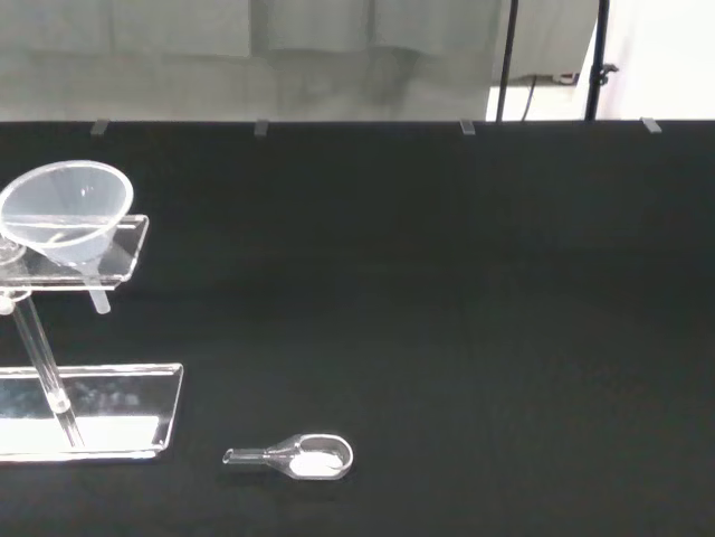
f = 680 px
- depth at the stand located at (84, 392) (centimeters): 62.1
- estimated depth of the funnel located at (67, 213) (centimeters): 50.5
- point (375, 243) depth value (centimeters): 80.0
- farthest of point (296, 244) and point (101, 257): point (296, 244)
- real distance the stand located at (84, 392) to the funnel located at (67, 213) (centimeters): 19.4
- lens-to-point (619, 213) distance (centimeters): 86.1
- direct distance point (375, 243)–point (437, 384) (centimeters): 22.0
